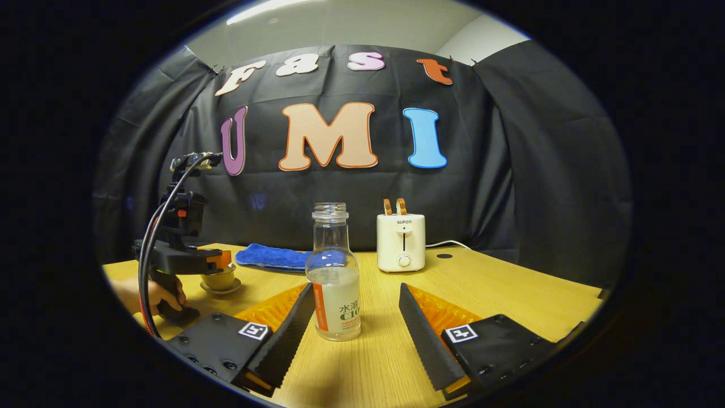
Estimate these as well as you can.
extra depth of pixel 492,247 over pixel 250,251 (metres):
0.195
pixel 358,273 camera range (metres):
0.192
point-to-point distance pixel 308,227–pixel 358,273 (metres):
0.514
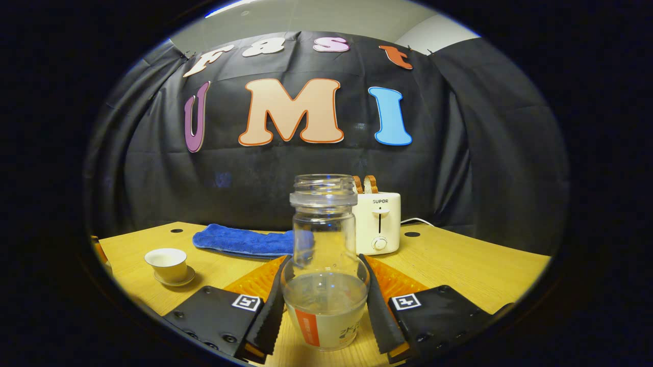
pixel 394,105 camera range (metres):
0.562
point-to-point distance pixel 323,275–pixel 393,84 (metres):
0.815
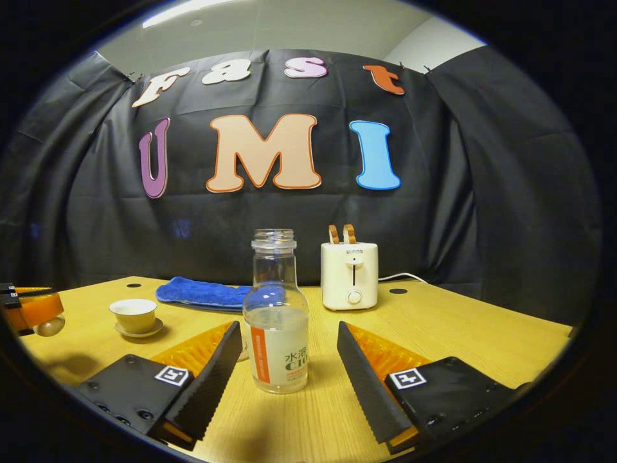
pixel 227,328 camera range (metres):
0.125
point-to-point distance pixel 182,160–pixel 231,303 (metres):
0.583
